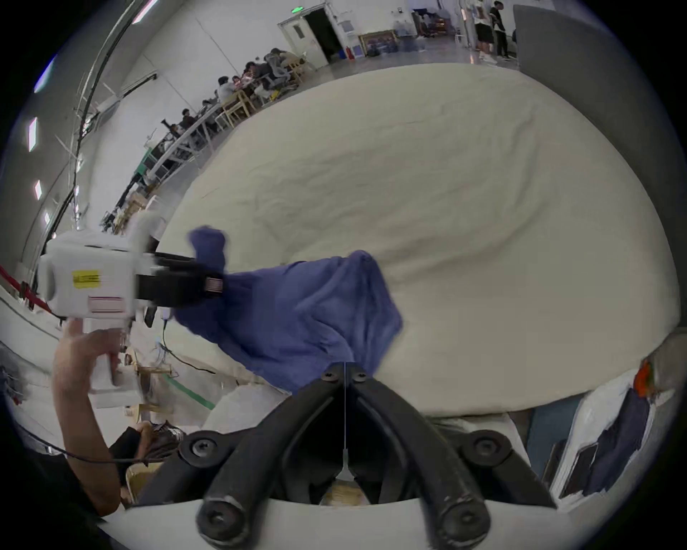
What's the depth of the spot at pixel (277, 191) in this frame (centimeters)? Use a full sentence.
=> The spot at pixel (277, 191) sits 44.6 cm from the camera.
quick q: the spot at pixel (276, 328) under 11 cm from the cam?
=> no
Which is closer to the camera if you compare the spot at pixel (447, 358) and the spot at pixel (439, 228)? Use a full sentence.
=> Of the two, the spot at pixel (447, 358) and the spot at pixel (439, 228), the one nearest the camera is the spot at pixel (447, 358).
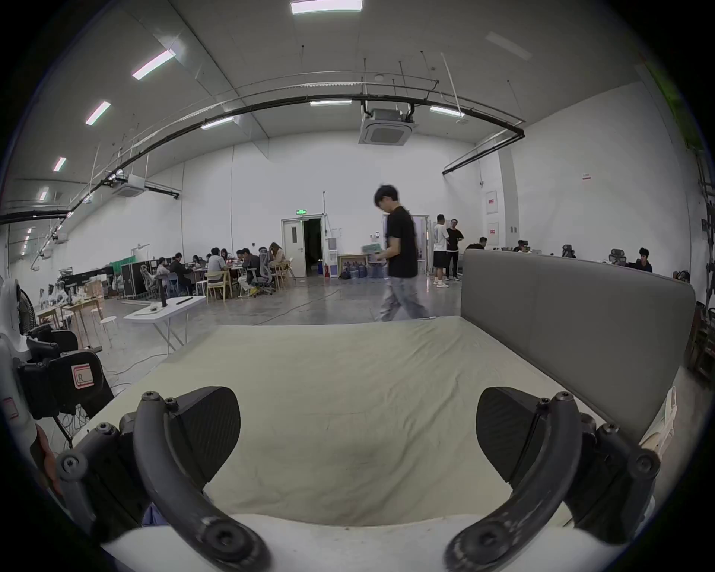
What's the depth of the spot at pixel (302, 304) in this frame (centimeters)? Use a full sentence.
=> The spot at pixel (302, 304) sits 393.6 cm from the camera.
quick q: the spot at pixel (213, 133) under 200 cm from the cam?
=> no
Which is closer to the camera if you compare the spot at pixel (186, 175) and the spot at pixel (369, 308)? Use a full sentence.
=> Of the two, the spot at pixel (186, 175) and the spot at pixel (369, 308), the one nearest the camera is the spot at pixel (369, 308).
